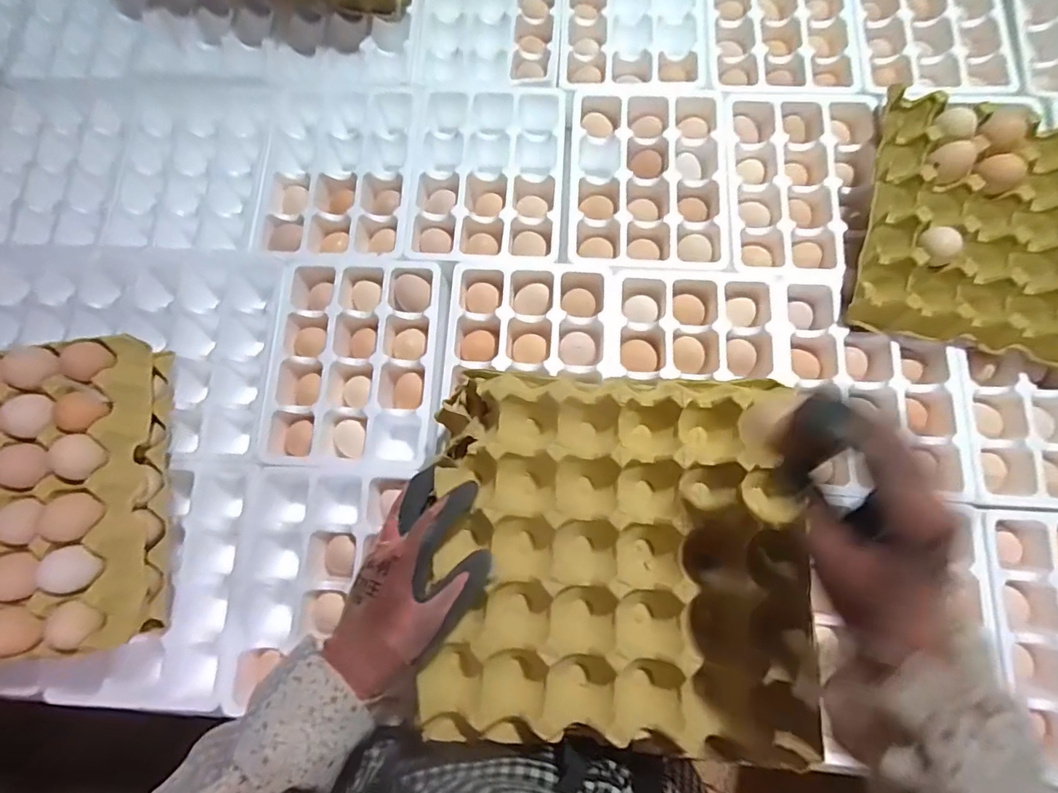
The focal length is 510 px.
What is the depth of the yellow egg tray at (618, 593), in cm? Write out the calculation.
Edges: (430, 577), (808, 577)
Physical size ≈ 30.2 cm
Size in pixels = 808 - 430 = 378 px
Distance = focal length · physical size / size in pixels = 510 · 30.2 / 378 = 40.7 cm
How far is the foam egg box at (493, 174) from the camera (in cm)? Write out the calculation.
Edges: (483, 91), (483, 257)
Physical size ≈ 21.1 cm
Size in pixels = 257 - 91 = 166 px
Distance = focal length · physical size / size in pixels = 510 · 21.1 / 166 = 64.8 cm
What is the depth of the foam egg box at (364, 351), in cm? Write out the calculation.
Edges: (353, 265), (353, 462)
Physical size ≈ 23.0 cm
Size in pixels = 462 - 265 = 197 px
Distance = focal length · physical size / size in pixels = 510 · 23.0 / 197 = 59.5 cm
